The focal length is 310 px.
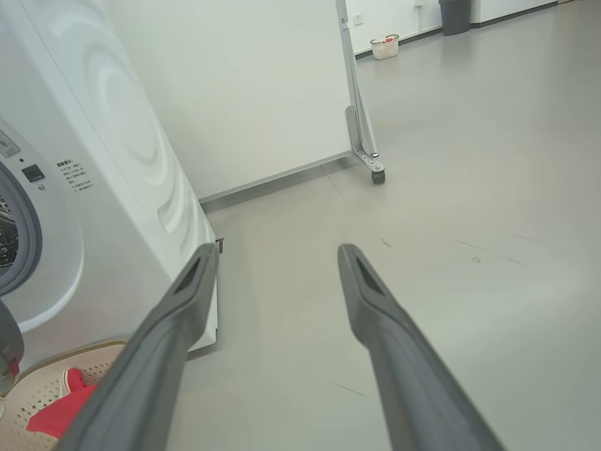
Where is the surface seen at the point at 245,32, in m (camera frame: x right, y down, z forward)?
(-0.165, -0.563, 0.923)

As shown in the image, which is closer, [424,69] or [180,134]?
[180,134]

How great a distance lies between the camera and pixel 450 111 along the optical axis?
1433 millimetres

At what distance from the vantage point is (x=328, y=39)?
0.991 metres

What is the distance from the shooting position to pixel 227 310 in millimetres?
749

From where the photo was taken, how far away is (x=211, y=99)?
0.981 metres

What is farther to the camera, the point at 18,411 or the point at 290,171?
the point at 290,171

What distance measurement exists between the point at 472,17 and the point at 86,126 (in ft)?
12.572

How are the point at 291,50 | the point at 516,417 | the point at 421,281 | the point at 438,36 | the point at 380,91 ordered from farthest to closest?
1. the point at 438,36
2. the point at 380,91
3. the point at 291,50
4. the point at 421,281
5. the point at 516,417

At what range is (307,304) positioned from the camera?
700 mm

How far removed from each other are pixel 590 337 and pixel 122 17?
1.250m

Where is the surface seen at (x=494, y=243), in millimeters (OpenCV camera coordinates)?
(420, 41, 710)

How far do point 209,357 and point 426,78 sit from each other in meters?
2.044

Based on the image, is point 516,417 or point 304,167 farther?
point 304,167

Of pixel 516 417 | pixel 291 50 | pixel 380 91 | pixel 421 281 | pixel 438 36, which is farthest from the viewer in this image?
pixel 438 36

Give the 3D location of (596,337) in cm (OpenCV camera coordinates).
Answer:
(45.3, 17.2, 48.8)

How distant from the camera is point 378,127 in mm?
1533

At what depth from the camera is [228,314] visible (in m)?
0.736

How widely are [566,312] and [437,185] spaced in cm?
50.9

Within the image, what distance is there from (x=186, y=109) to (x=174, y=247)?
57.6cm

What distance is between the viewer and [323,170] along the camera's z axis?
1.289 metres

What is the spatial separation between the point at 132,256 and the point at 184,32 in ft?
2.403

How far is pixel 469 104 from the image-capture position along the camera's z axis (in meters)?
1.433
